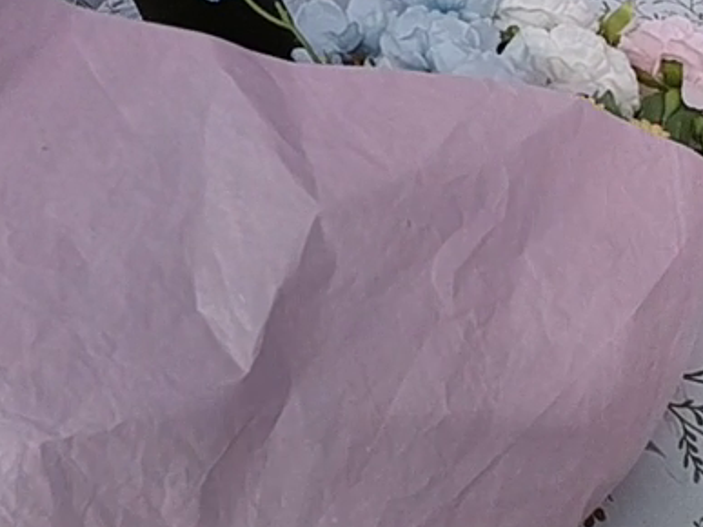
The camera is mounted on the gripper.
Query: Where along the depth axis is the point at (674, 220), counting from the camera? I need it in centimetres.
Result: 20.7 cm
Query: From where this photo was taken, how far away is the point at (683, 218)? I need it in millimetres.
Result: 208 mm
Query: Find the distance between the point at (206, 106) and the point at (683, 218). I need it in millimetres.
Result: 173 mm
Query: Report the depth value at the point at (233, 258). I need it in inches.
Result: 5.5 in
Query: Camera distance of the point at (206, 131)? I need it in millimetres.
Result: 144 mm
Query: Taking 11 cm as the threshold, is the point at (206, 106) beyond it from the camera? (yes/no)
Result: Yes
